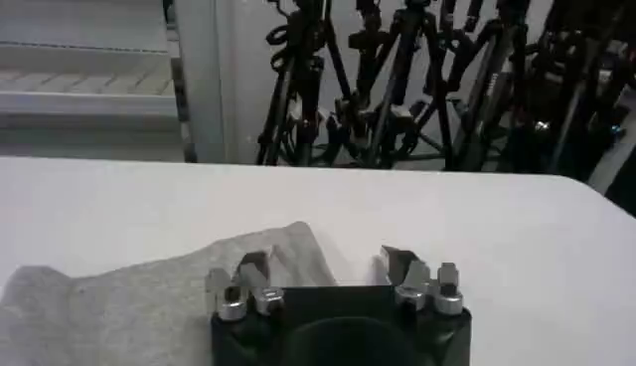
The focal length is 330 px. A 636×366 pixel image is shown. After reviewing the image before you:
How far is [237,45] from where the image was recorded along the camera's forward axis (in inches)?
43.90

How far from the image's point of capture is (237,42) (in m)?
1.109

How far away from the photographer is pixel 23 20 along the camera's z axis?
708mm

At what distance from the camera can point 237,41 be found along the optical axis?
3.638 feet

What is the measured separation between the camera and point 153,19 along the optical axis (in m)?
0.791

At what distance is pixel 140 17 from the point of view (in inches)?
31.41
